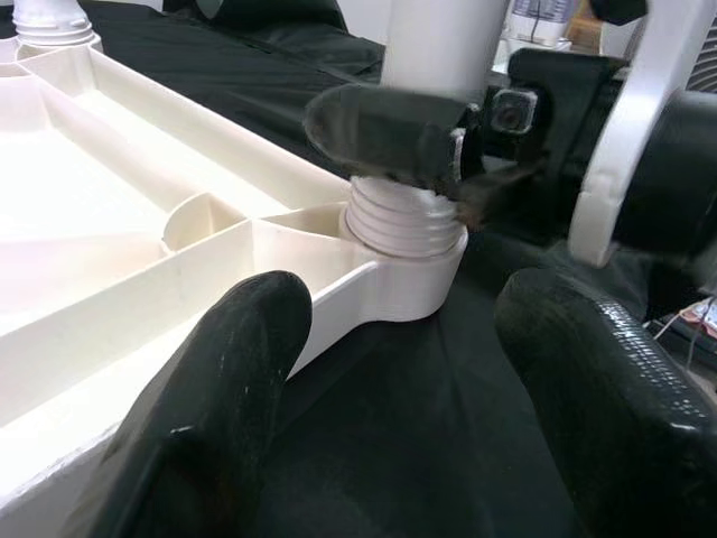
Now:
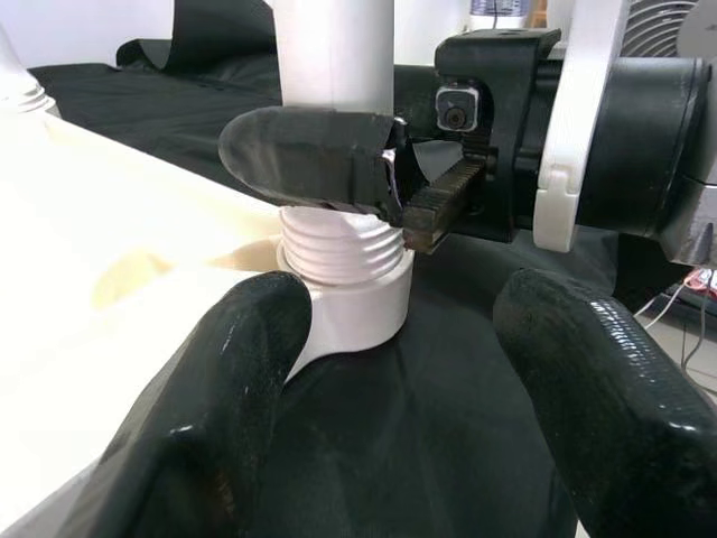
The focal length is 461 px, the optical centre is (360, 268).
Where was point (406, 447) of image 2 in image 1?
[440, 430]
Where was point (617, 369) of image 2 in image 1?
on the gripper
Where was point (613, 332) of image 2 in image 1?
on the gripper
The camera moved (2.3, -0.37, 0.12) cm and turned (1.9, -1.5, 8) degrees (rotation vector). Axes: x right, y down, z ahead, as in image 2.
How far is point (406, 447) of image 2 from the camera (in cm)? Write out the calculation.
In image 1: (440, 430)
Lens distortion: small
Without the rotation = (440, 430) rotated by (-1.9, 1.5, -8) degrees = (477, 434)
Disparity in x = 477 - 406 = 71 px
Pixels from centre = 477 - 360 = 117 px
Depth = (focal length · move right - pixels from centre · move ahead) / disparity = (461 · 2.3 - 117 · 0.12) / 71 = (1060.3 - 14.04) / 71 = 1046.26 / 71 = 14.7 cm
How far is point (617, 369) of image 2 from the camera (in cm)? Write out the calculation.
In image 1: it moves with the camera, so can't triangulate
Depth ≈ 6.2 cm
